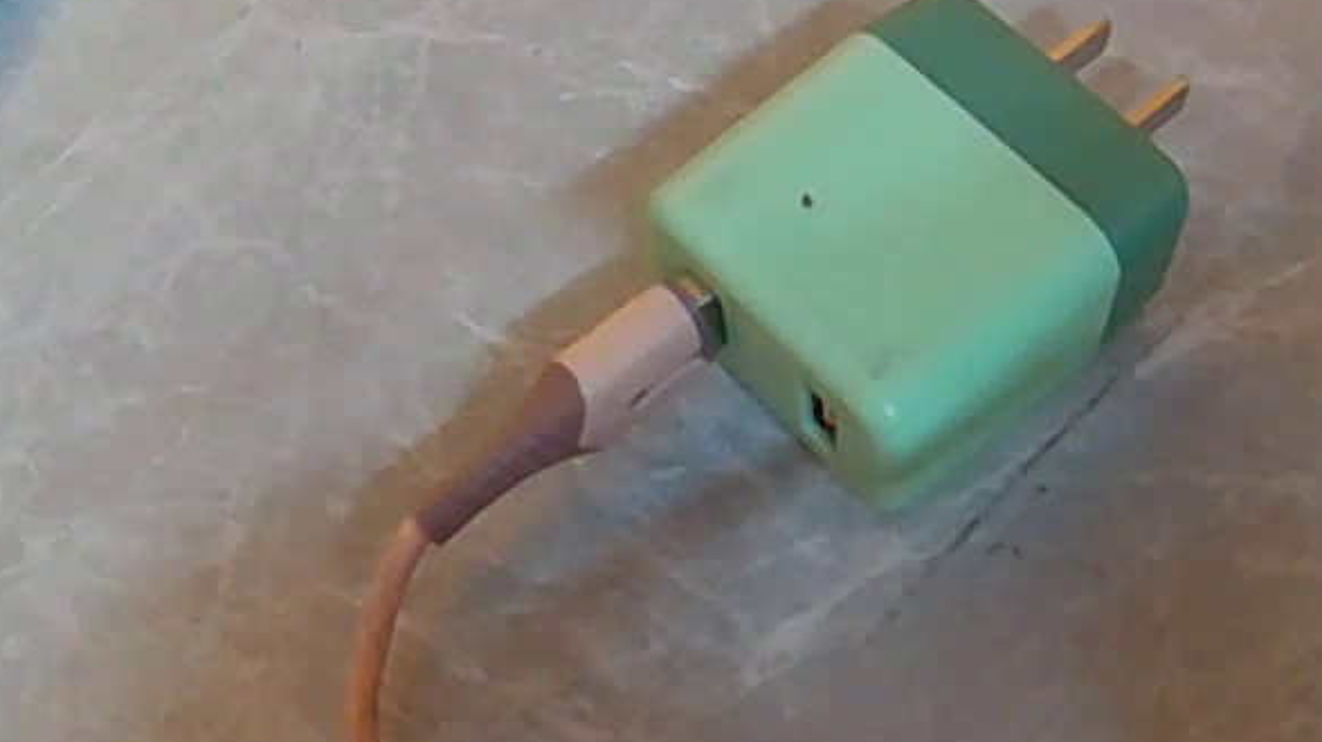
| width across the green charger near column 936, row 219 | 5.0 cm. |
| sensor-to-green charger near column 936, row 219 distance | 15.5 cm. |
